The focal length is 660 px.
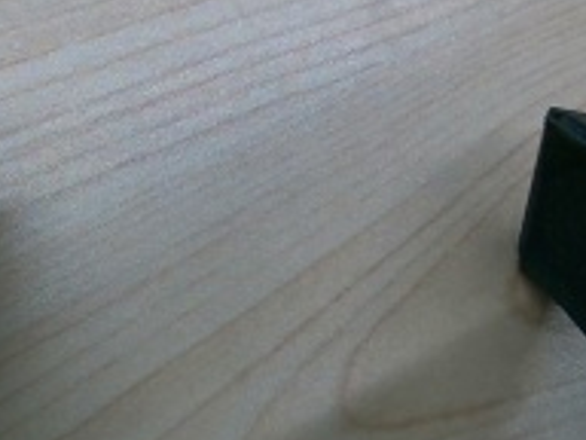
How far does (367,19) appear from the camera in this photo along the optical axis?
11.5cm

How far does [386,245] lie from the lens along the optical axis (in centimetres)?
10.2

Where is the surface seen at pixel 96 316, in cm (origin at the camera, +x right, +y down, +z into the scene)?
(-2.8, 1.4, 9.3)

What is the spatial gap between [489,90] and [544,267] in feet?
0.10

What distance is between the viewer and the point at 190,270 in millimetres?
97

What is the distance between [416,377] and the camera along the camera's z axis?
9.7 centimetres

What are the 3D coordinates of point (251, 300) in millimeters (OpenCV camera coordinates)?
(-6, 12, 97)

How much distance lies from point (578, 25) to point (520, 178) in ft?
0.11

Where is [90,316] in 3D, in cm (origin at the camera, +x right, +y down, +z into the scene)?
(-2.9, 1.4, 9.3)

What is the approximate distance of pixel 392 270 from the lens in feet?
0.33

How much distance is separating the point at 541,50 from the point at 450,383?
0.194 feet

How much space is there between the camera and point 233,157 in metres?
0.10

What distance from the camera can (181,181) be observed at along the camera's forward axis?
101mm

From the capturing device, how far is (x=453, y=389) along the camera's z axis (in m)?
0.10

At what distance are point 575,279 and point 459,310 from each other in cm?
1.8

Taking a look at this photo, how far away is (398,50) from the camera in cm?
11.4

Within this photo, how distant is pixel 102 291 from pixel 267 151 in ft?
0.11
